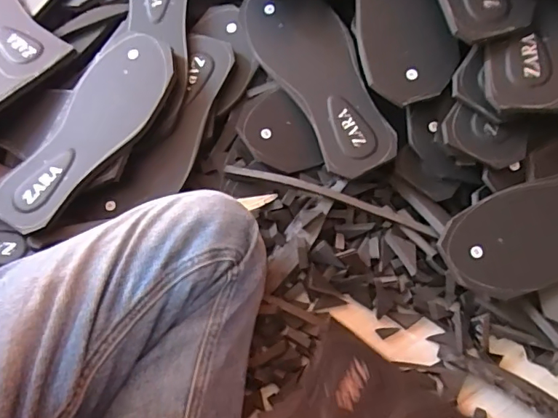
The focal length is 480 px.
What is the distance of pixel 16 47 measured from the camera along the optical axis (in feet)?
1.83

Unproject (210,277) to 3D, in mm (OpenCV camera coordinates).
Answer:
(-55, 55, 391)

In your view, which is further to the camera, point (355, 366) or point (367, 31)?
point (367, 31)

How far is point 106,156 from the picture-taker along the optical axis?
1.639 ft

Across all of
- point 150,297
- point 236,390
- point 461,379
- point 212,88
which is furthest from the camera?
point 212,88

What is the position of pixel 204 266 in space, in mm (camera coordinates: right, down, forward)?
(-59, 46, 385)

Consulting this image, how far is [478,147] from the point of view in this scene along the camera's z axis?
0.50 m

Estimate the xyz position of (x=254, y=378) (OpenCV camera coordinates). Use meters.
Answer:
(-0.024, 0.162, 0.465)

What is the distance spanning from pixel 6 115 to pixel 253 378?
41.0 cm

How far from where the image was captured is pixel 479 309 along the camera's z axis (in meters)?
0.51

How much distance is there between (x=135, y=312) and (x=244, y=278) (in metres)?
0.10

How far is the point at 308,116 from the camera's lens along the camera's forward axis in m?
0.54

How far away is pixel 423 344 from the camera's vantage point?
50.8cm

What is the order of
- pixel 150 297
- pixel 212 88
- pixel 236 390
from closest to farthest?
1. pixel 150 297
2. pixel 236 390
3. pixel 212 88

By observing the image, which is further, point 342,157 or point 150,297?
point 342,157

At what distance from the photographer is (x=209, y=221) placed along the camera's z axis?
39.9 centimetres

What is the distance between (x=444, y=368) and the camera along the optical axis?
48.7cm

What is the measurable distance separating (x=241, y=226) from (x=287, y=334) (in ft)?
0.48

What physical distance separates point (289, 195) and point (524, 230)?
9.36 inches

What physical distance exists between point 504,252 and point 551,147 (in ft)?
0.40

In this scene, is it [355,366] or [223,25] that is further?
[223,25]

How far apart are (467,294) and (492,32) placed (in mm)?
264

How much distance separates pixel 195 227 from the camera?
394 millimetres
